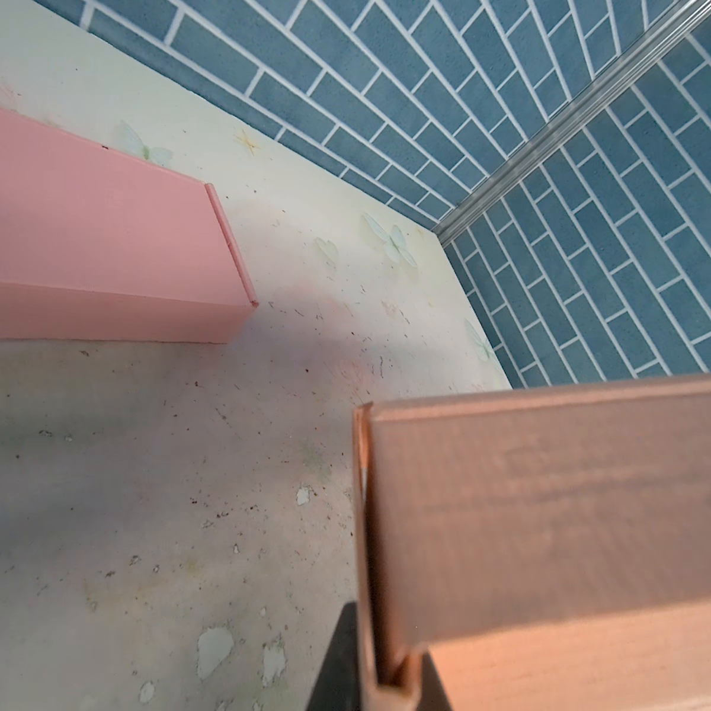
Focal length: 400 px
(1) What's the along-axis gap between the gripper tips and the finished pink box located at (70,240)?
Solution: ~14.9 centimeters
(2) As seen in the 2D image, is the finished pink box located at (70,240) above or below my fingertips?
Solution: above
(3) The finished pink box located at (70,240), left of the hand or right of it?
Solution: left
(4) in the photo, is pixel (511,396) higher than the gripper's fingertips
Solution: yes
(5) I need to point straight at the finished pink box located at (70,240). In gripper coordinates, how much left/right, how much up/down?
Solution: left 14.8 centimeters / up 6.0 centimeters
